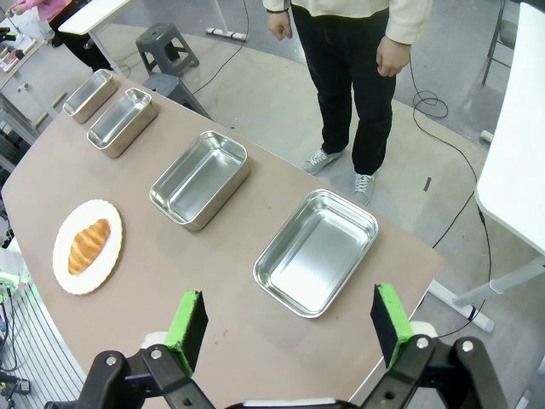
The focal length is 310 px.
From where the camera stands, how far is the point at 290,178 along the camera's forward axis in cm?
57.1

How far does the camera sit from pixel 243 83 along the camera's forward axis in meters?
2.063

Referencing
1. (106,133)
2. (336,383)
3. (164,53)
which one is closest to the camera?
(336,383)

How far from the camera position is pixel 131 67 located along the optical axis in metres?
2.438

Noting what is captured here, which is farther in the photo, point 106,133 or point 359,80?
point 359,80

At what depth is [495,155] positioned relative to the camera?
1.670ft

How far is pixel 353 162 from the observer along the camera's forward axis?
145.2 cm

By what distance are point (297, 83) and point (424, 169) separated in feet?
3.338

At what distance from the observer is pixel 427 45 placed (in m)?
1.903

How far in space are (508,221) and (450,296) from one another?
877mm

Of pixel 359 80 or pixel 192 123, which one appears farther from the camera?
pixel 359 80

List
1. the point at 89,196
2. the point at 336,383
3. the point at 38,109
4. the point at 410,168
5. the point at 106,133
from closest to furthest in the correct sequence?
1. the point at 336,383
2. the point at 89,196
3. the point at 106,133
4. the point at 410,168
5. the point at 38,109

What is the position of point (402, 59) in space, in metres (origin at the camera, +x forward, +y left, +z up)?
(0.673, -0.331, 0.388)

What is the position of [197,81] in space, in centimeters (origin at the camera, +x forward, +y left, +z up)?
(218.5, 58.0, 99.9)

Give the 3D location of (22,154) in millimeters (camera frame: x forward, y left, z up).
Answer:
(2112, 2295, 515)

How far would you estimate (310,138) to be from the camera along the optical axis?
173.5cm

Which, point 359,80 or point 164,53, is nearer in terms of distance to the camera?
point 359,80

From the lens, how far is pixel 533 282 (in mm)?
1102

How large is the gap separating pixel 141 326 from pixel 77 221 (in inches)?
12.32

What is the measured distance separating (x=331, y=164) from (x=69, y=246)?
52.85 inches

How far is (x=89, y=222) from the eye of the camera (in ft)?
2.022

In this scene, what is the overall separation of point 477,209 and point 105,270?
1.603 metres

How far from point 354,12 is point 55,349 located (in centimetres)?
125.9
